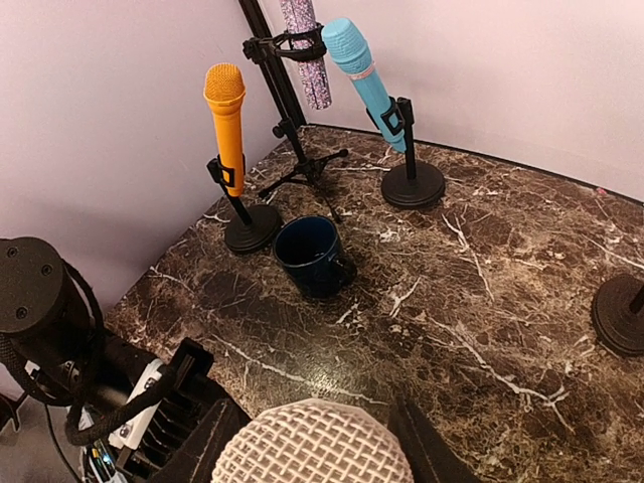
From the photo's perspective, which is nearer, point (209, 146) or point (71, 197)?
point (71, 197)

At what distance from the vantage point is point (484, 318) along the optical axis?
0.385 m

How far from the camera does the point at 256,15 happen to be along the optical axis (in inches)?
26.62

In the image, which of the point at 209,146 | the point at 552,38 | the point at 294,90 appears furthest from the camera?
the point at 294,90

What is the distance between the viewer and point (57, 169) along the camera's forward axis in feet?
1.649

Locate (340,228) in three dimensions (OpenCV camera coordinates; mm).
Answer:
(46, -22, 565)

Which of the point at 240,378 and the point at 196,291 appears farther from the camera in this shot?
the point at 196,291

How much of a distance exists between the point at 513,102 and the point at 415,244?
0.302 metres

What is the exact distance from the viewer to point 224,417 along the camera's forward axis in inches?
3.40

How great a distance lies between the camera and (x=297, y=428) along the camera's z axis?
7.1 centimetres

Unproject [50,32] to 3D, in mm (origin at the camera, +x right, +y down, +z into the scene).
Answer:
(-455, -364, 401)

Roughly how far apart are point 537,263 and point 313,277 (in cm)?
31.0

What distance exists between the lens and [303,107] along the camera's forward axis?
85.8 centimetres

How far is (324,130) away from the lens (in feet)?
2.624

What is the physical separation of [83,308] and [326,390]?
0.303 meters

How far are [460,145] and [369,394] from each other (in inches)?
19.63

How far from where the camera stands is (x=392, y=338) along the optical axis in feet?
1.345

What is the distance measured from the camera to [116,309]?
2.015 feet

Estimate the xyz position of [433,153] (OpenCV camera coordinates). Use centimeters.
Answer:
(23.2, -17.1, 62.2)

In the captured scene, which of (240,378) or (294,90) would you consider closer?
(240,378)

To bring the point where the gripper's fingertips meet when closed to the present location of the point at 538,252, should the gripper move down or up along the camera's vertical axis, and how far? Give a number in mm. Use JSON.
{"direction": "up", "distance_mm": 38}

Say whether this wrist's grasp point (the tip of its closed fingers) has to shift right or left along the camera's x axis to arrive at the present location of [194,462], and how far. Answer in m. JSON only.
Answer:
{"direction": "left", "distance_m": 0.028}

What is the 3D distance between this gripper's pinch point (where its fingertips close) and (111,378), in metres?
0.158

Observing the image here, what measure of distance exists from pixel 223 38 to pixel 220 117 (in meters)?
0.420

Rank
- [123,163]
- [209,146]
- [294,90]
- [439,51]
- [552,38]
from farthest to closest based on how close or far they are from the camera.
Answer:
[294,90] > [209,146] > [123,163] > [439,51] > [552,38]

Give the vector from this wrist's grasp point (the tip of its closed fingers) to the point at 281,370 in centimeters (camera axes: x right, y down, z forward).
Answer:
(-4.1, 11.5, 33.4)

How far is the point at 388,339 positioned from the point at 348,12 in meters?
0.575
